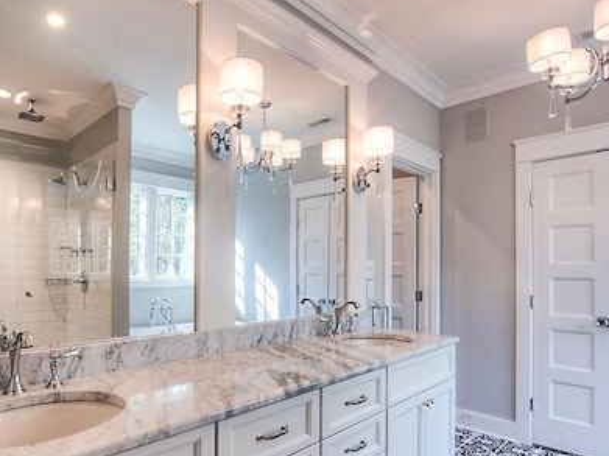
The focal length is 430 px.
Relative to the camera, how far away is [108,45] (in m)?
1.61

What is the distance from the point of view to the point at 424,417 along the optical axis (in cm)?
208

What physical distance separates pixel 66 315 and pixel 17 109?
0.70 meters

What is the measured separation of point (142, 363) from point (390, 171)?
87.1 inches

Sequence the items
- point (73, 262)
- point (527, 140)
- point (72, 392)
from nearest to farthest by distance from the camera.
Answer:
point (72, 392) < point (73, 262) < point (527, 140)

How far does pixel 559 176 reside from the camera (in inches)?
131

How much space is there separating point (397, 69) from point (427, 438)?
2.41 metres

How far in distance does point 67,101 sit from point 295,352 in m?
1.36

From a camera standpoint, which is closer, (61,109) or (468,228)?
(61,109)

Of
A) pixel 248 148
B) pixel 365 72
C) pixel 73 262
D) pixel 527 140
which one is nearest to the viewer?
pixel 73 262

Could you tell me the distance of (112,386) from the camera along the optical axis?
1.23 meters

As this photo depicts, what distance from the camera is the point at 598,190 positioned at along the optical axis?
318cm

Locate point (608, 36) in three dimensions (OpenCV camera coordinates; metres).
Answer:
(1.23, -0.78, 2.05)

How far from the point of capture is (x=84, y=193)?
148 cm

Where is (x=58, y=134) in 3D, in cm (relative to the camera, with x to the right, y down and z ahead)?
(-86, -32, 143)

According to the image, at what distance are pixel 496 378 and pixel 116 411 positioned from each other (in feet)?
10.2

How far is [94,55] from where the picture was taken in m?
1.56

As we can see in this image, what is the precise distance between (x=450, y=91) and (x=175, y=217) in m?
2.81

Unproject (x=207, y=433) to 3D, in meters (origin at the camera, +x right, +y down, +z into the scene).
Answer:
(-0.26, 0.54, 1.06)

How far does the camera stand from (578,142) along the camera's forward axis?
10.7 ft

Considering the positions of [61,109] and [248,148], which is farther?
[248,148]

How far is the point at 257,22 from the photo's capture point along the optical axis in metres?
2.19

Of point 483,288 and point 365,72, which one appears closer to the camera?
point 365,72
